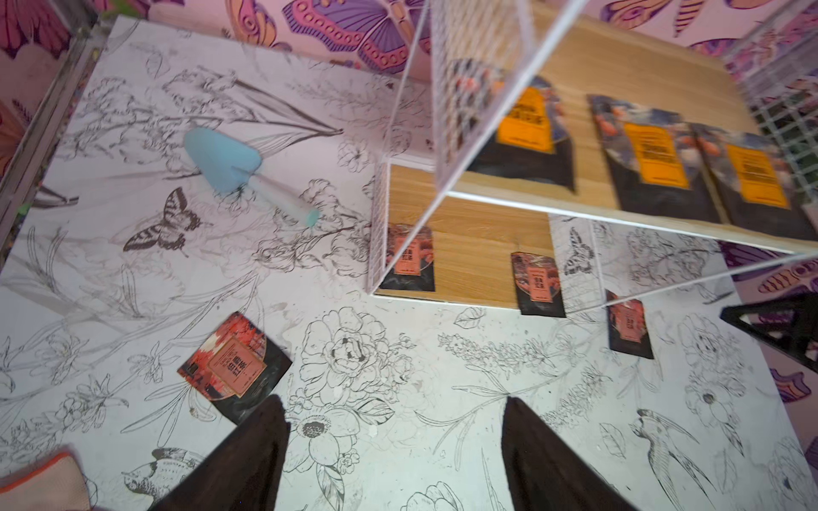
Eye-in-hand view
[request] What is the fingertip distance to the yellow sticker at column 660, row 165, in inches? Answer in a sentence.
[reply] The straight-line distance between the gripper tips and the yellow sticker at column 660, row 165 is 9.1 inches.
